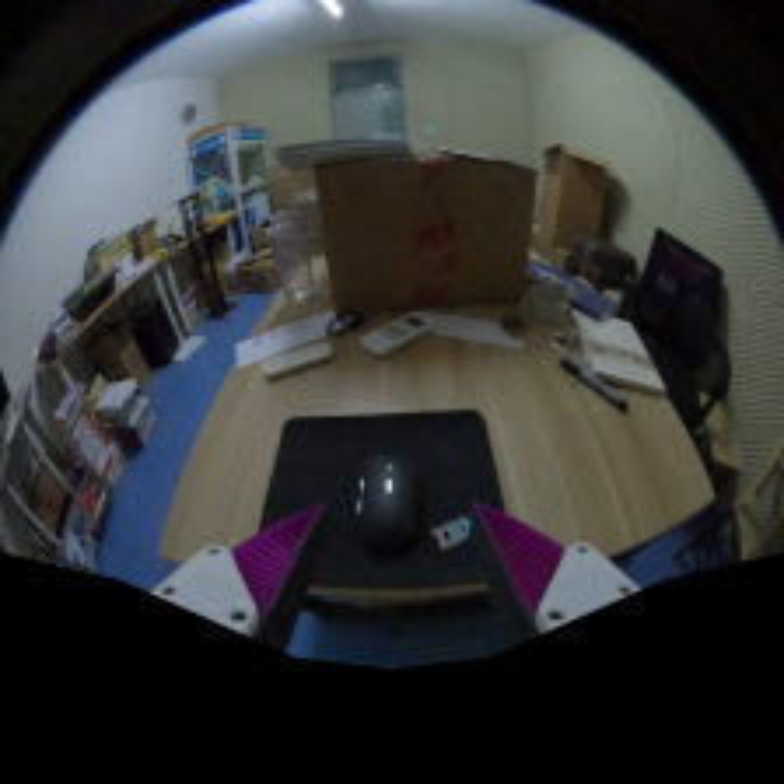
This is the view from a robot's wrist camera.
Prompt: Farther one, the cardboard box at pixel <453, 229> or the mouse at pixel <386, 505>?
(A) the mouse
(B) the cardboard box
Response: B

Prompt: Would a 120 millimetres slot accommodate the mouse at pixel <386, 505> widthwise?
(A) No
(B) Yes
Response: B

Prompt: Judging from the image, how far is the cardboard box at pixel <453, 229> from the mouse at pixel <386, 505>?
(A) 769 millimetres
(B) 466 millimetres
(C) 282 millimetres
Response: B

